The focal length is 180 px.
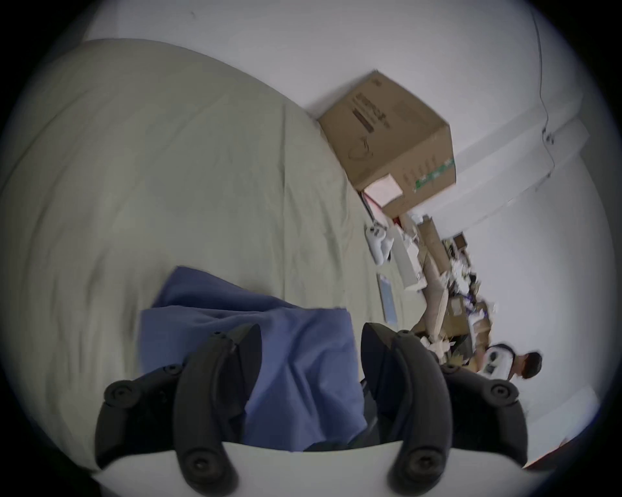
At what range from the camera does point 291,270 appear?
272 mm

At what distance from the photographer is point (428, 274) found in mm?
1017

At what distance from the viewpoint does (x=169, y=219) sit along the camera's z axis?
0.538 ft

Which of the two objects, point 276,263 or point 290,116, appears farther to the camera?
point 290,116

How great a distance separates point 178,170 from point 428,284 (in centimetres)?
126.0

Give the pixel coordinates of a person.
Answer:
(524, 364)

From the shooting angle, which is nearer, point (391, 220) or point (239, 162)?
point (239, 162)

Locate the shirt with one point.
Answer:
(288, 353)

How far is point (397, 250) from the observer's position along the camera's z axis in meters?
0.74

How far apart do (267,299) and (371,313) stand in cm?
28.3

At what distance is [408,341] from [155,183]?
279mm

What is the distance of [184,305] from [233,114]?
429 mm

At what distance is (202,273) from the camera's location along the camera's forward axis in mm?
169

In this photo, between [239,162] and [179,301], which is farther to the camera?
[239,162]

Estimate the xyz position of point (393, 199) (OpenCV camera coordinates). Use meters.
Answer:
(0.436, -0.264, 0.891)

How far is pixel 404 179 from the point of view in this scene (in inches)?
29.46

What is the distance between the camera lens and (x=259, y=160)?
0.33m

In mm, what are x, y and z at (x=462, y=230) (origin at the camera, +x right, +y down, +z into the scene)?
(2661, -323, 2518)

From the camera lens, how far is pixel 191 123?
23.4 centimetres
